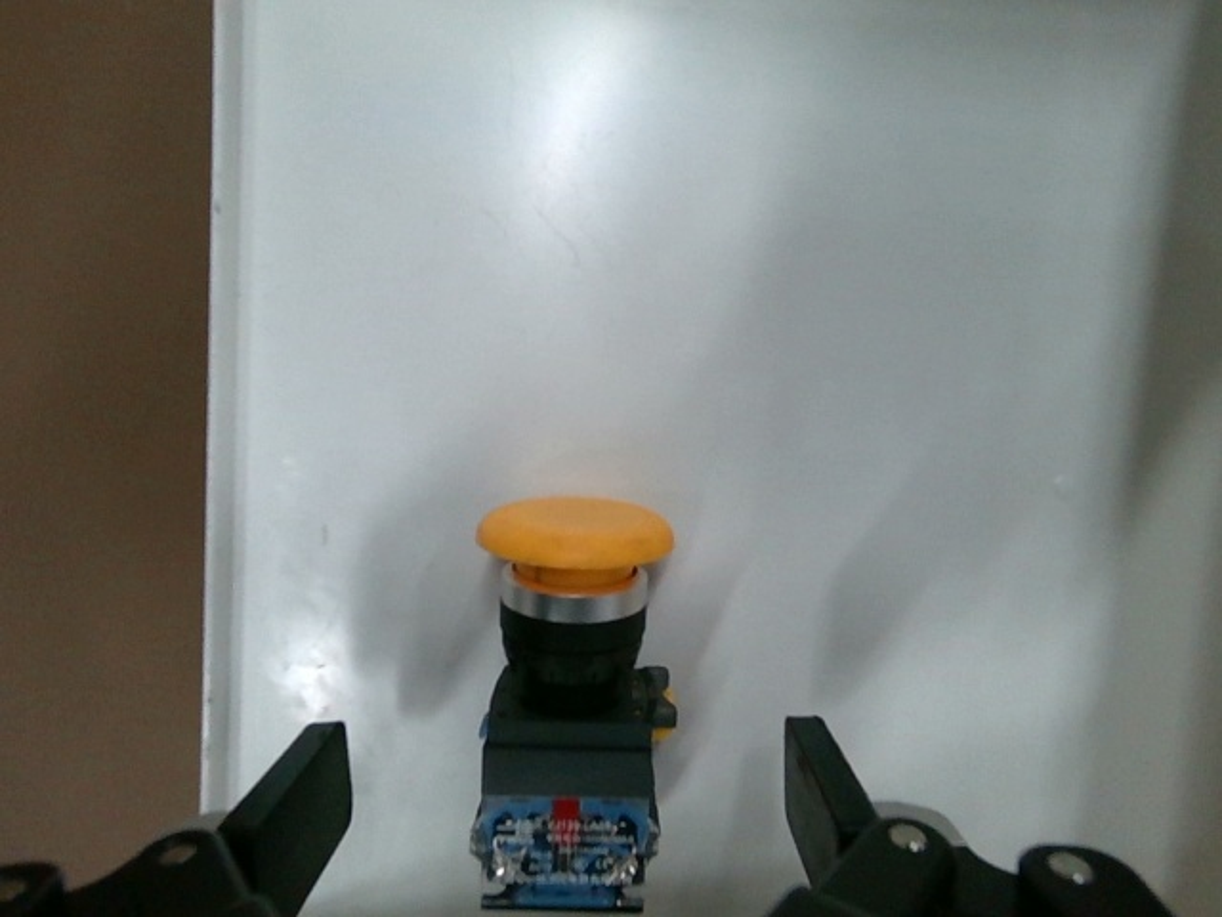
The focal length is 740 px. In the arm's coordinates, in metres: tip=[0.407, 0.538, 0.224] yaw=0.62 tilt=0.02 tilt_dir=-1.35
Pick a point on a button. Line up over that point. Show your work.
Button: at (568, 650)
Spot straight below the gripper: (566, 730)
Gap right in the image ≈ 0.001 m
Gap up in the image ≈ 0.027 m
Image right, in the arm's axes = (cos(yaw), sin(yaw)) = (cos(0.62), sin(0.62)) = (0.814, 0.581)
Image up, in the arm's axes = (-sin(yaw), cos(yaw)) = (-0.581, 0.814)
Move = gap right × image right + gap up × image up = 0.001 × (0.814, 0.581) + 0.027 × (-0.581, 0.814) = (-0.015, 0.023) m
Goal = tip + move = (0.407, 0.538) + (-0.015, 0.023) = (0.392, 0.561) m
Distance to move = √((-0.015)² + 0.023²) = 0.027 m
Lined up to begin with (within 0.02 m)? 0.027 ≥ 0.02, so no
